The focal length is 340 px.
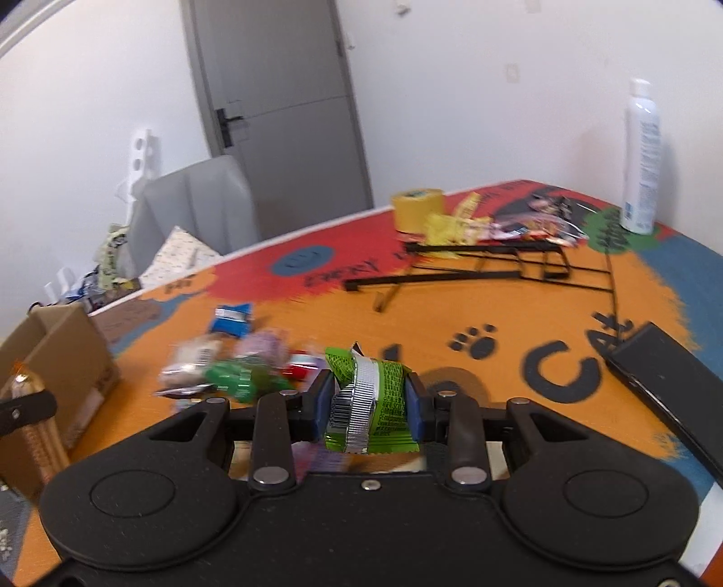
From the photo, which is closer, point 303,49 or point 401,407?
point 401,407

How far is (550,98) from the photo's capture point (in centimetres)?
57.5

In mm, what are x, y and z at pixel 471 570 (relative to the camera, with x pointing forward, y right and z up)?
(34, 14, -38)

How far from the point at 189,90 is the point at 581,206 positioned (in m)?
1.947

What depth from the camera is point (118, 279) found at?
1445 mm

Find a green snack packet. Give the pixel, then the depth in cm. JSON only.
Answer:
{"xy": [374, 401], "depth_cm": 12.4}

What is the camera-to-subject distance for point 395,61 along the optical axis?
45.24 inches

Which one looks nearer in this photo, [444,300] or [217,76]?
[444,300]

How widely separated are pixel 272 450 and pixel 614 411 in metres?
0.235

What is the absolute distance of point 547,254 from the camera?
374 millimetres

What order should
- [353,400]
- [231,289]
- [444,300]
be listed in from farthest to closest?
[231,289], [444,300], [353,400]

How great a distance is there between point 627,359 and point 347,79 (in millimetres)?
2037

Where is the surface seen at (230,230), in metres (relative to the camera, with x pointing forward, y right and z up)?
(1.009, -0.451, 0.219)

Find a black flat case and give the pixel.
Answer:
(668, 384)

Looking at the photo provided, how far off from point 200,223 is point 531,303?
3.460ft

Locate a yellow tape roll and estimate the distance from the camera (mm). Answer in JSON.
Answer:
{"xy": [416, 208], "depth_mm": 474}

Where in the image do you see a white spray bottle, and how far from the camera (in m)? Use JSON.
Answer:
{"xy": [639, 158], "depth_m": 0.340}

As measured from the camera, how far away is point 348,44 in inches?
60.04

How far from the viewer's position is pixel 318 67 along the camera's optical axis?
161.2cm

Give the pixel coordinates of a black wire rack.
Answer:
(488, 267)

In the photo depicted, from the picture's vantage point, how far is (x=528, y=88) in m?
0.624

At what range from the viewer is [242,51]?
1.421 meters
